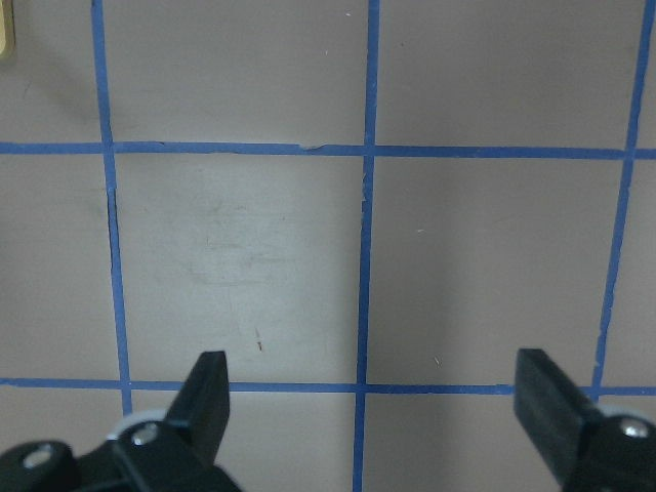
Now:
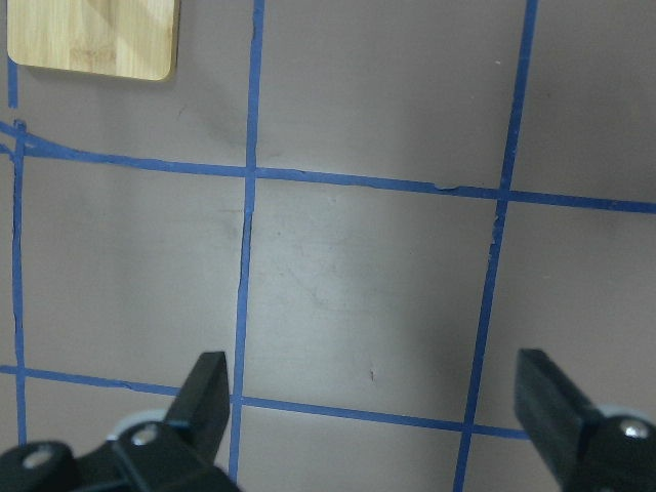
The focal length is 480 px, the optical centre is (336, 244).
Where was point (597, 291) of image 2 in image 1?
[471, 240]
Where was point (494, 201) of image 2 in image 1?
[361, 158]
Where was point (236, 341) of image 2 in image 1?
[116, 325]
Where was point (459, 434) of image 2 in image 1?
[353, 395]
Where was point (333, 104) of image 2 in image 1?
[185, 69]
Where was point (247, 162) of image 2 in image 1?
[103, 137]
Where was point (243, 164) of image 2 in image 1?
[99, 140]
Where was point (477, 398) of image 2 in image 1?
[366, 358]
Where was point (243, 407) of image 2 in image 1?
[133, 392]
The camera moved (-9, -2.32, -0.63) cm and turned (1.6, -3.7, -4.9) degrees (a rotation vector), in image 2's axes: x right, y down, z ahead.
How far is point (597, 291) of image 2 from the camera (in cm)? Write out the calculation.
Match in image 1: (471, 240)
Lens distortion: small
With the camera's turn undone = (471, 240) rotated by (-1.6, 3.7, 4.9) degrees = (504, 267)
Shift in x = 504 − 597 = -93 px
Pixels from centre = 504 − 336 = 168 px
Depth = (focal length × move right − pixels from centre × move ahead) ÷ shift = (480 × (-9) − 168 × (-0.63)) ÷ (-93) = (-4320 − (-105.84)) ÷ (-93) = -4214.16 ÷ (-93) = 45.3 cm
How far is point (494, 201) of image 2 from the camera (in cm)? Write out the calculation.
Match in image 1: (361, 158)
Lens distortion: small
With the camera's turn undone = (361, 158) rotated by (-1.6, 3.7, 4.9) degrees = (399, 175)
Shift in x = 399 − 494 = -95 px
Pixels from centre = 399 − 336 = 63 px
Depth = (focal length × move right − pixels from centre × move ahead) ÷ shift = (480 × (-9) − 63 × (-0.63)) ÷ (-95) = (-4320 − (-39.69)) ÷ (-95) = -4280.31 ÷ (-95) = 45.1 cm
